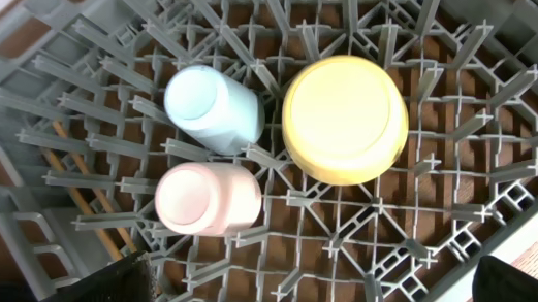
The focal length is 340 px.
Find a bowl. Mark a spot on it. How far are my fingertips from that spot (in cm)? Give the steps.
Where the fingertips would meet: pixel (311, 271), depth ≈ 9.5 cm
Bowl: pixel (344, 119), depth ≈ 27.5 cm
Ahead = object depth - fingertip depth = 27.5 - 9.5 = 18.0 cm
Right of the fingertips ≈ 2.7 cm
Down from the fingertips ≈ -5.9 cm
Straight-line distance = √(ahead² + right² + down²) = √(18.0² + 2.7² + (-5.9)²) = 19.1 cm
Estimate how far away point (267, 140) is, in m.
0.37
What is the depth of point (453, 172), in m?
0.32
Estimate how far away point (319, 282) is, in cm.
34.1
